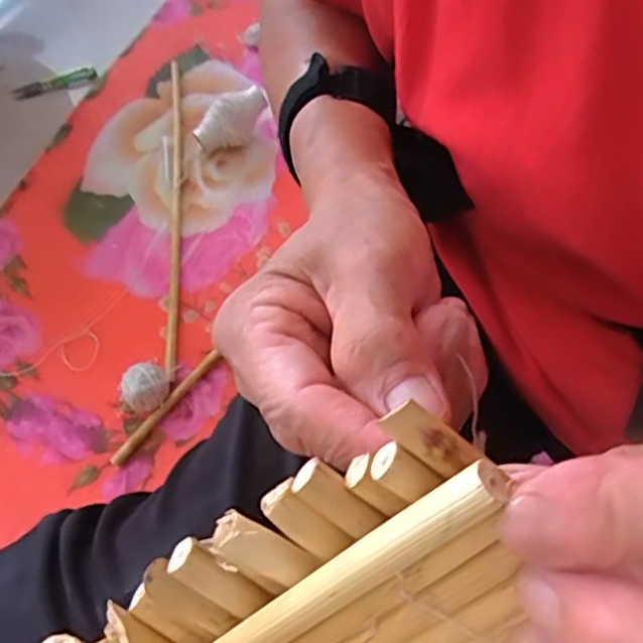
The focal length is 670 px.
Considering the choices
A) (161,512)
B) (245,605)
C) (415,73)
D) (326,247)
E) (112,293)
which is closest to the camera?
(245,605)

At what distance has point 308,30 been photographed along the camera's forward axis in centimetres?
35.9

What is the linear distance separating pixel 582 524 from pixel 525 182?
0.181 meters

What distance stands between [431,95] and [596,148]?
0.077 m

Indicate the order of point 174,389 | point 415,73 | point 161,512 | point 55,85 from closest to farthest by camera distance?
point 161,512, point 415,73, point 174,389, point 55,85

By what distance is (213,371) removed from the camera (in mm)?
710

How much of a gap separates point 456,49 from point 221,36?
882 mm

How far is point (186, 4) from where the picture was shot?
3.657ft

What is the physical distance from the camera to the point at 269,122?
3.026 feet

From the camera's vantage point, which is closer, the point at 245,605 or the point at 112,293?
the point at 245,605

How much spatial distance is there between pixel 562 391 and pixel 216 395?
1.440 ft

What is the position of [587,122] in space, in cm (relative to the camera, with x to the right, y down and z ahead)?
(9.6, -7.2, 24.4)

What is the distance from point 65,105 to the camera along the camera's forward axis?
971 millimetres

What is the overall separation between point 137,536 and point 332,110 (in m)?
0.200

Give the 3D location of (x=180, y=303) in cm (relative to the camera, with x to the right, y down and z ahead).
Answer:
(-15.9, -2.0, 76.0)

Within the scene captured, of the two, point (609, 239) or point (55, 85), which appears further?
point (55, 85)

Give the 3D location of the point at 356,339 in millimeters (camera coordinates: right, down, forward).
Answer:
(9, 5, 182)

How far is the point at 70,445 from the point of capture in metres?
0.670

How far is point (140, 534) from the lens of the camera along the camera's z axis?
25.2cm

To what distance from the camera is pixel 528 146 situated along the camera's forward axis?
0.262 meters

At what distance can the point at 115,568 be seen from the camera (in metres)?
0.240

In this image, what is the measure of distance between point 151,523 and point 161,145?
0.742 metres

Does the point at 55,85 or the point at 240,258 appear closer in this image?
the point at 240,258
